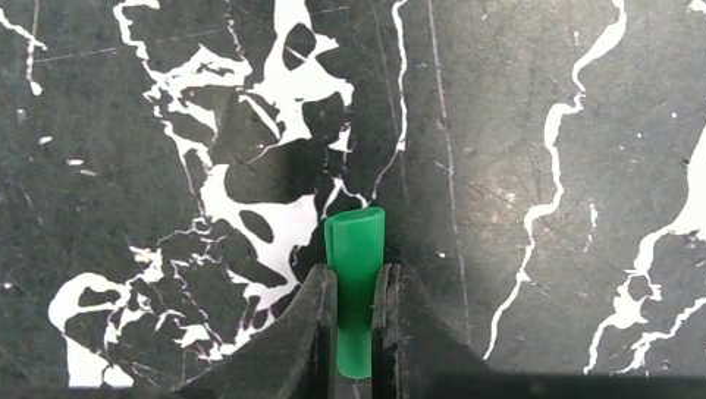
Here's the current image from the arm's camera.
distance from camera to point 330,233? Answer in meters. 0.141 meters.
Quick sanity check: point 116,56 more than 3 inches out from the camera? Yes.
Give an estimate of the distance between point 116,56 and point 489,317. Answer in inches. 4.1 inches.
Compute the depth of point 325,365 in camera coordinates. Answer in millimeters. 99 millimeters.
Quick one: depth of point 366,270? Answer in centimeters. 14.3 centimeters.
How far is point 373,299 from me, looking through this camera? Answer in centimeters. 14.5 centimeters.
